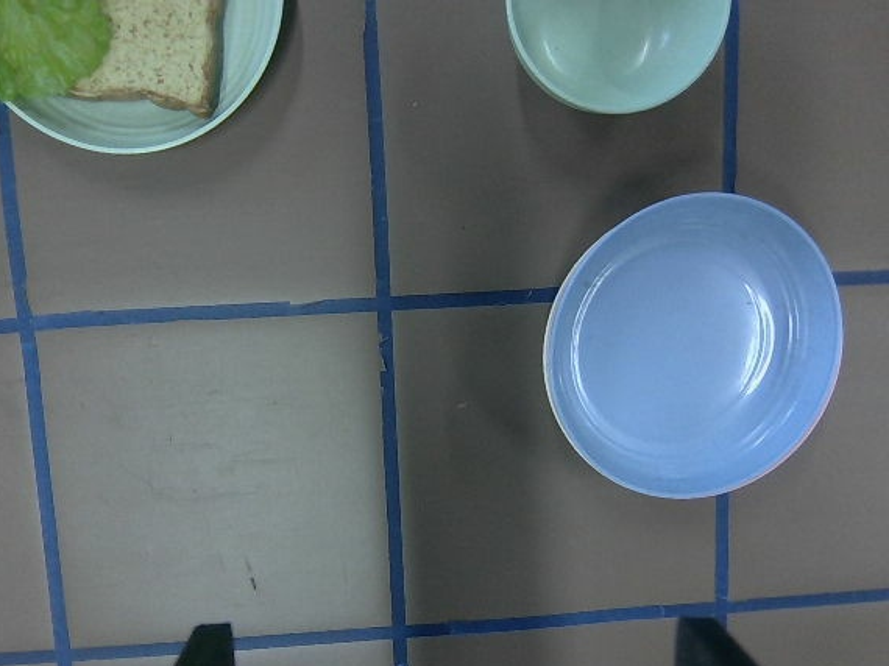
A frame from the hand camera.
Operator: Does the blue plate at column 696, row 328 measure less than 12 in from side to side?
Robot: yes
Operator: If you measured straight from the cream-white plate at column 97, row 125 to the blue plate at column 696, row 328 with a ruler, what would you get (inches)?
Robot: 16.8 in
